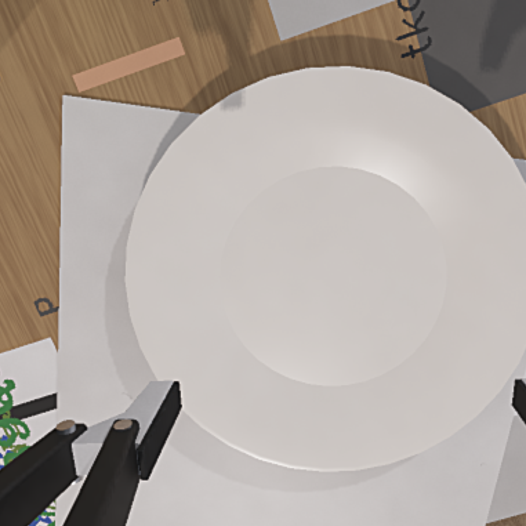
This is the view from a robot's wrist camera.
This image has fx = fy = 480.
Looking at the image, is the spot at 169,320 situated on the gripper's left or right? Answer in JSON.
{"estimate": "left"}
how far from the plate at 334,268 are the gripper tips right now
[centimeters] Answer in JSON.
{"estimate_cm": 12.8}
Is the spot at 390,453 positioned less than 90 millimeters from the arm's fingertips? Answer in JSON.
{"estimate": false}
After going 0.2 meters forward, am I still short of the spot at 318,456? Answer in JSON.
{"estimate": false}
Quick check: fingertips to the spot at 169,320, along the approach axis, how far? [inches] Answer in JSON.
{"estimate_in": 4.6}
